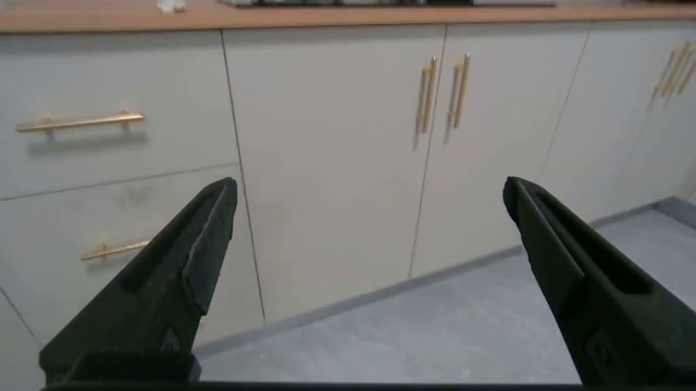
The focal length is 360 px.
(1) Find the distance between the cabinet doors at (325, 152) and the camera. Answer in a sentence.
Solution: That's 72.2 cm.
(2) Find which of the point at (371, 270) and the point at (454, 35) lies farther from the camera. Answer in a sentence.
Solution: That's the point at (371, 270).
(3) What is the distance between the cabinet doors at (325, 152) and the point at (476, 168), measured point to point? Answer in a sentence.
Solution: I'd say 44.4 cm.
